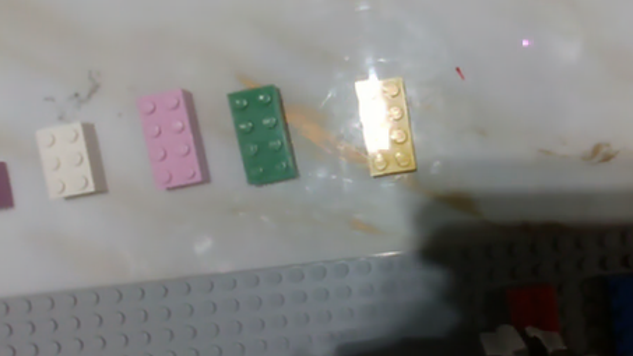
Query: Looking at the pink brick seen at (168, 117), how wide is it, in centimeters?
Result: I'd put it at 1.8 centimeters.
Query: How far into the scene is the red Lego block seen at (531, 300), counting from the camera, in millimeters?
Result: The camera is 223 millimeters from the red Lego block seen at (531, 300).
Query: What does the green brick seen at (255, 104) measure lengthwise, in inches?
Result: around 1.3 inches
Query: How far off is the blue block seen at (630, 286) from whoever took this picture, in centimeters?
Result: Close to 21.9 centimeters.
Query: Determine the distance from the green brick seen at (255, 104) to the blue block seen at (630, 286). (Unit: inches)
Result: 5.7 inches or so.
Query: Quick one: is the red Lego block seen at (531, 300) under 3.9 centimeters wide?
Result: Yep.
